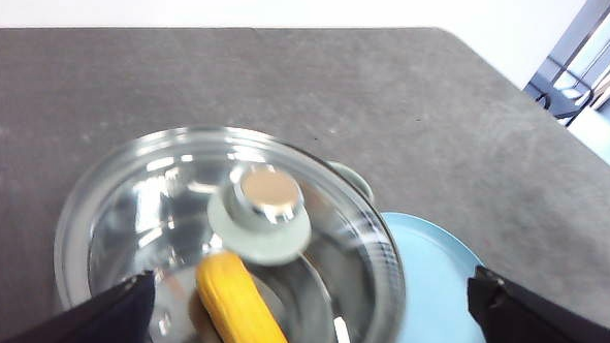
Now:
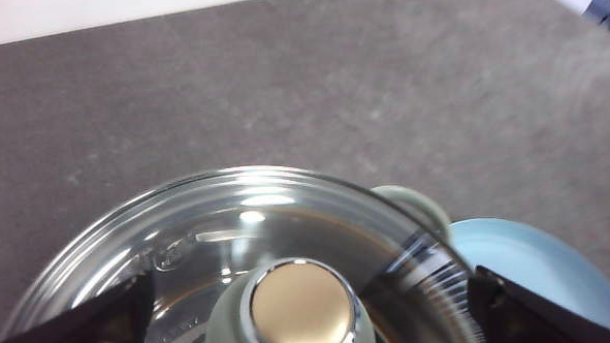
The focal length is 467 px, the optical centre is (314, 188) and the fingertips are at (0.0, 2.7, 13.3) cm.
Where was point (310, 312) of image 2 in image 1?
[274, 194]
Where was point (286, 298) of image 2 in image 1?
[261, 185]
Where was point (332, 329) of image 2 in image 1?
[284, 204]
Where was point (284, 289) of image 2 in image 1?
[261, 180]
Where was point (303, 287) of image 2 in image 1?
[271, 182]
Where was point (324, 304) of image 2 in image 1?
[282, 192]
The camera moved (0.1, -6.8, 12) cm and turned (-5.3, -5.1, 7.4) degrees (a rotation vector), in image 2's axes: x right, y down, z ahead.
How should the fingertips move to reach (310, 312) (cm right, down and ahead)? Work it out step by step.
In image 1: (274, 194)
Lens distortion: small
Without the rotation = (274, 194) rotated by (5.3, 5.1, -7.4) degrees = (314, 153)
Shift in y = 153 - 312 = -159 px
Pixels from centre = 153 - 188 = -35 px
Depth = (focal length * move down - pixels from centre * move ahead) / shift = (467 * (-6.8) - (-35) * 12) / (-159) = (-3175.6 - (-420)) / (-159) = -2755.6 / (-159) = 17.3 cm
Right of the camera = (x - centre x) * depth / focal length = (310 - 314) * 17.3 / 467 = -0.1 cm
Down from the camera = (y - centre y) * depth / focal length = (312 - 188) * 17.3 / 467 = 4.6 cm
From the fingertips = (right, down, depth) - fingertips = (-0.1, 4.6, 17.3) - (0.0, 2.7, 13.3) = (-0.1, 1.9, 4.0) cm
Is that point where the fingertips would close? no
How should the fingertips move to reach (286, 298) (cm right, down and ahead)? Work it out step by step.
In image 1: (261, 185)
Lens distortion: small
Without the rotation = (261, 185) rotated by (5.3, 5.1, -7.4) degrees = (300, 146)
Shift in y = 146 - 298 = -152 px
Pixels from centre = 146 - 188 = -42 px
Depth = (focal length * move down - pixels from centre * move ahead) / shift = (467 * (-6.8) - (-42) * 12) / (-152) = (-3175.6 - (-504)) / (-152) = -2671.6 / (-152) = 17.6 cm
Right of the camera = (x - centre x) * depth / focal length = (286 - 314) * 17.6 / 467 = -1.1 cm
Down from the camera = (y - centre y) * depth / focal length = (298 - 188) * 17.6 / 467 = 4.1 cm
From the fingertips = (right, down, depth) - fingertips = (-1.1, 4.1, 17.6) - (0.0, 2.7, 13.3) = (-1.1, 1.4, 4.3) cm
Is that point where the fingertips would close? no
